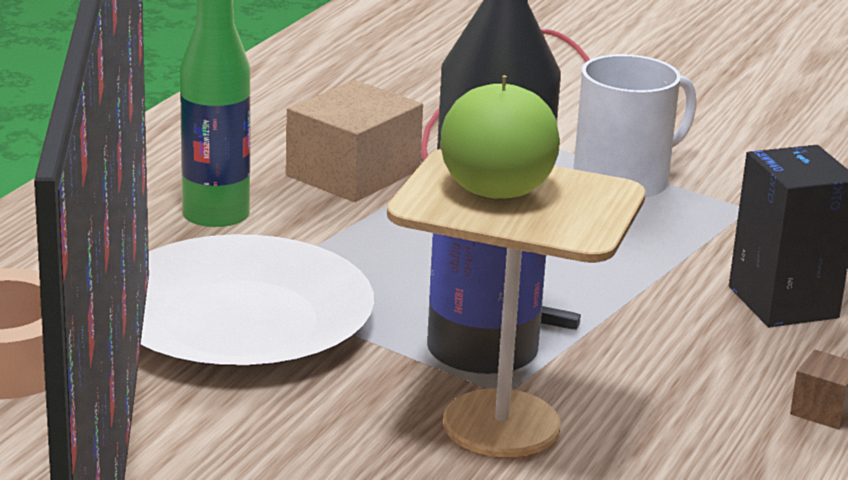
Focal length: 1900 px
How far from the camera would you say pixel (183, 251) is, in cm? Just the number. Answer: 157
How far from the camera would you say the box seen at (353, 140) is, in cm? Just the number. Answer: 169
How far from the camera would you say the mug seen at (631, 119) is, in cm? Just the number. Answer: 171
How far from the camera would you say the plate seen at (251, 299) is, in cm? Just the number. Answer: 154
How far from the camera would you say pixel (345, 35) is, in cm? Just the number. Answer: 208
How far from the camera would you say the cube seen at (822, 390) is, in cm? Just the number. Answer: 140
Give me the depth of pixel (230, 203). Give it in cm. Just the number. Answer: 165
